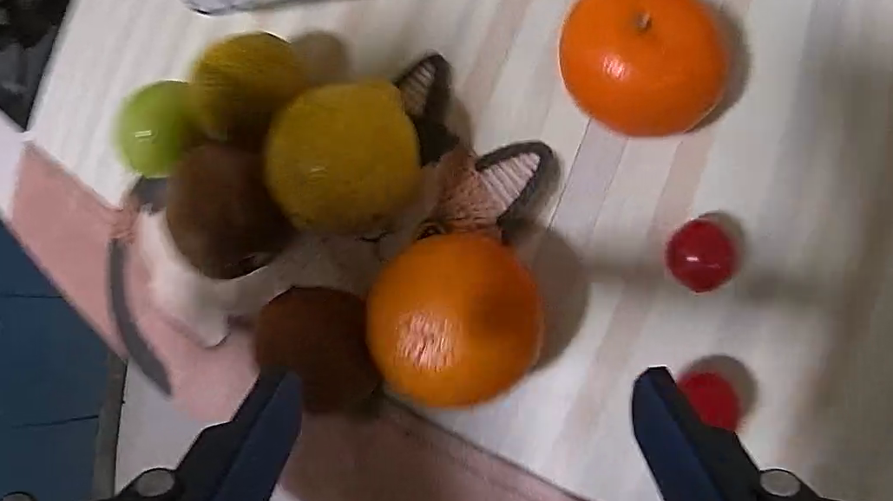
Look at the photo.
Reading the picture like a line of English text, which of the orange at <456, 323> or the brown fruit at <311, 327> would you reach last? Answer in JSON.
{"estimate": "the orange"}
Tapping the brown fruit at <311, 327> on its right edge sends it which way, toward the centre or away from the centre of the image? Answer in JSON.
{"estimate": "away from the centre"}
